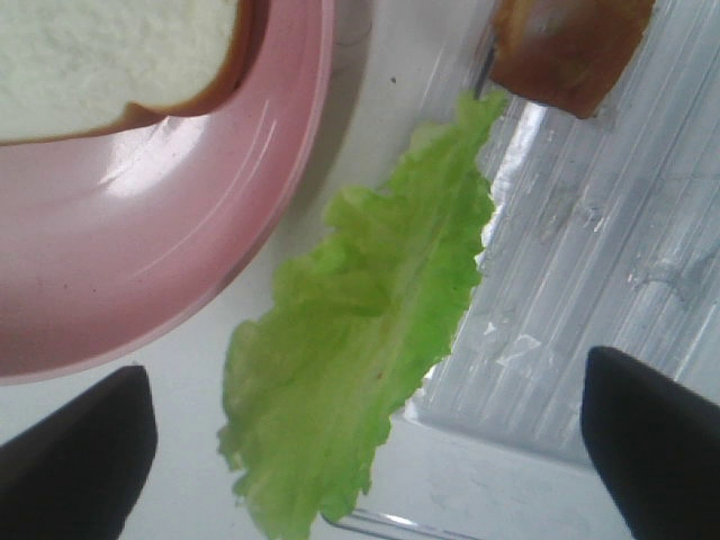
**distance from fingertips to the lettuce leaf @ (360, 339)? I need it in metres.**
The gap is 0.012 m.

